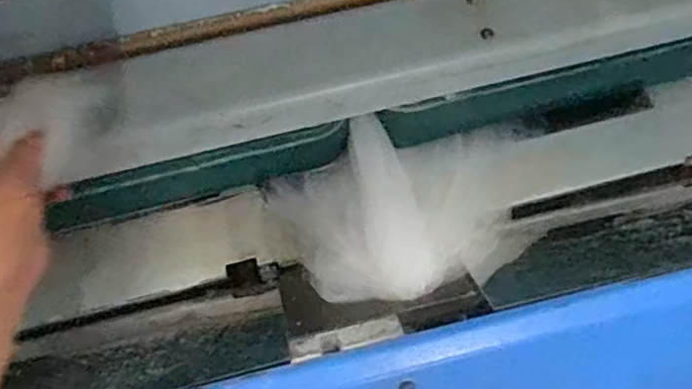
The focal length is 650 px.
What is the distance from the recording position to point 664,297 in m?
0.56

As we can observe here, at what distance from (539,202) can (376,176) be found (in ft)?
0.60

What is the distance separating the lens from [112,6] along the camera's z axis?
1.910 feet

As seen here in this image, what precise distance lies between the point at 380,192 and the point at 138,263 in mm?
267

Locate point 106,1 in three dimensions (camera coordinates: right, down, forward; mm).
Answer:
(-217, -175, 579)

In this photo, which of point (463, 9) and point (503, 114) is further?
point (503, 114)

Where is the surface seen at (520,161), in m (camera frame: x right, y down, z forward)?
(0.271, -0.051, 1.009)

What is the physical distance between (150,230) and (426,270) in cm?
29.6

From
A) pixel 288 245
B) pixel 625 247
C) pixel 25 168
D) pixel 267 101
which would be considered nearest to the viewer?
pixel 25 168

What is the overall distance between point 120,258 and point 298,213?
0.631 feet

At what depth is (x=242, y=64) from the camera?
0.56m

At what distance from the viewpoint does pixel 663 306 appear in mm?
565

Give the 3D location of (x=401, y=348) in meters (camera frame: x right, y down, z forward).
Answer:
(0.048, 0.133, 0.559)

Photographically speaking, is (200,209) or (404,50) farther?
(200,209)

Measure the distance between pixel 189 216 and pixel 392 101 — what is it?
25.9 cm

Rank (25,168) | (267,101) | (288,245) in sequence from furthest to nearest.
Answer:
(288,245)
(267,101)
(25,168)

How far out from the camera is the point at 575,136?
0.99 m

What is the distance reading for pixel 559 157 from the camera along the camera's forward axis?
3.292ft

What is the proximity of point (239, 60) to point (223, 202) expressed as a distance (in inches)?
7.48

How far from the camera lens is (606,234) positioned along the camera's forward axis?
0.64 m

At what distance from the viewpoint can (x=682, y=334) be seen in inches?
22.77

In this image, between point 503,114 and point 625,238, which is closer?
point 625,238

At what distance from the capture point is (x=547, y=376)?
570 millimetres
